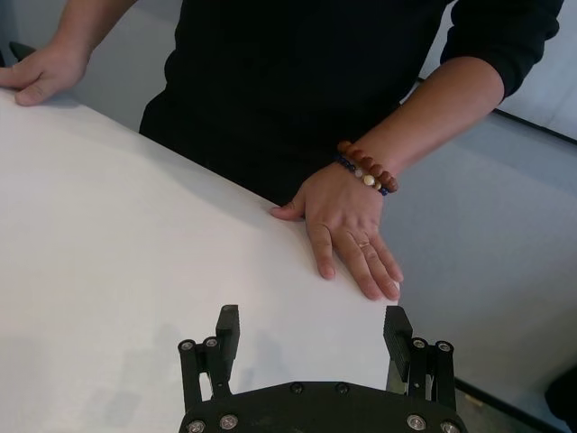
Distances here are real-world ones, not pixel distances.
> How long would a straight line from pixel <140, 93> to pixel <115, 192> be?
It comes to 1.219 meters.
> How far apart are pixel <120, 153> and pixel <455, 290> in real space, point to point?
The distance is about 1.253 meters.
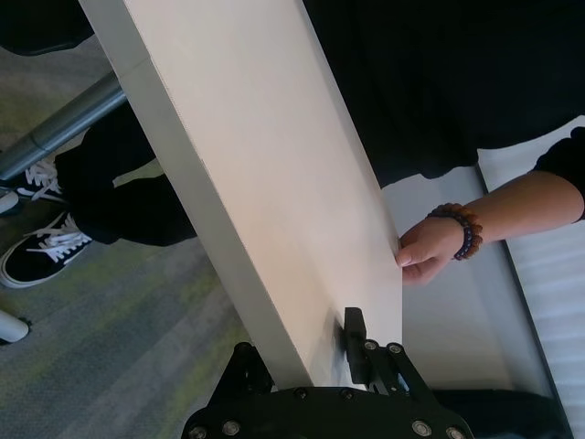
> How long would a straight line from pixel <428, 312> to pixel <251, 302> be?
It comes to 1.413 meters.
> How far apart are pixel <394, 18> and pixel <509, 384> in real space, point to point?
The distance is about 1.470 meters.
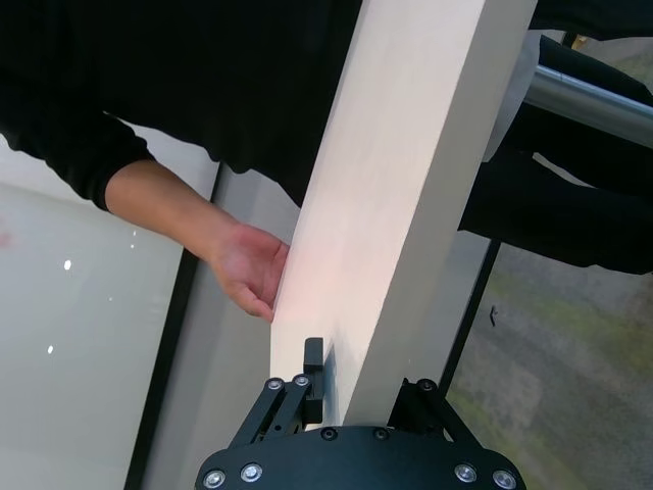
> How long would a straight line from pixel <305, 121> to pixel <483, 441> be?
It comes to 1.187 meters.
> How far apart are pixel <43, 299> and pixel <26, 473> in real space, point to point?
The distance is about 0.627 meters.
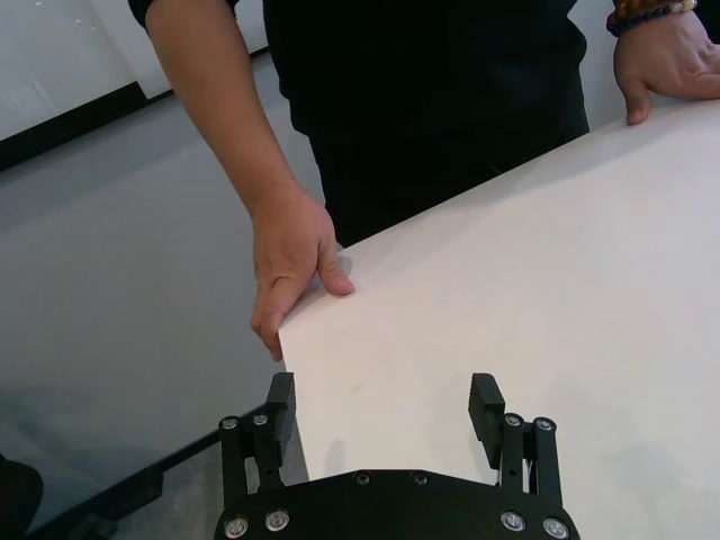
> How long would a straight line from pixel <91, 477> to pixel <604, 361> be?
It comes to 1.658 meters.
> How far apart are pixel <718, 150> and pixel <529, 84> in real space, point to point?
The distance is about 0.177 meters.
